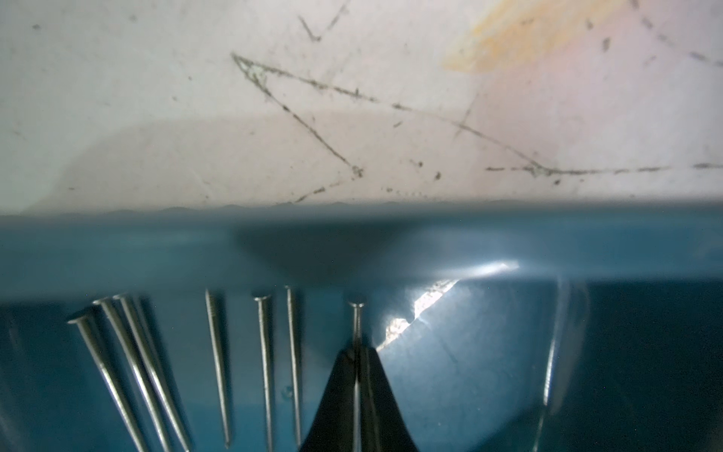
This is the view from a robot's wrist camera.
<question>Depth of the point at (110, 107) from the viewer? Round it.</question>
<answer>3 inches</answer>
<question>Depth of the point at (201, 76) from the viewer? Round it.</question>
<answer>3 inches</answer>
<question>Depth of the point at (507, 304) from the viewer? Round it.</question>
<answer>4 inches</answer>
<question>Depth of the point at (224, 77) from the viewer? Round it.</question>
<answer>3 inches</answer>
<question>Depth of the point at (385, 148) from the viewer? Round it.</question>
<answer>3 inches</answer>
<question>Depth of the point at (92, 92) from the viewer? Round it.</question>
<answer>3 inches</answer>
